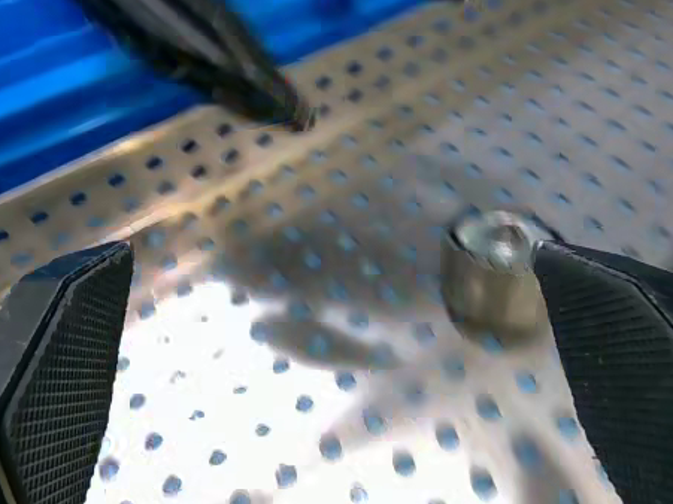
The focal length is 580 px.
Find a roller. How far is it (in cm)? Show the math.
Location: (496, 269)
Edge pixels: (486, 332), (499, 210)
Span in the image = sqrt((499 - 486)^2 + (332 - 210)^2) = 123 px
Physical span ≈ 3.9 cm
Depth = focal length * physical span / span in the image = 580 * 3.9 / 123 = 18.4 cm
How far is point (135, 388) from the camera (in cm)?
18.8
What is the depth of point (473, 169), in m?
0.228
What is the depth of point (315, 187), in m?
0.231
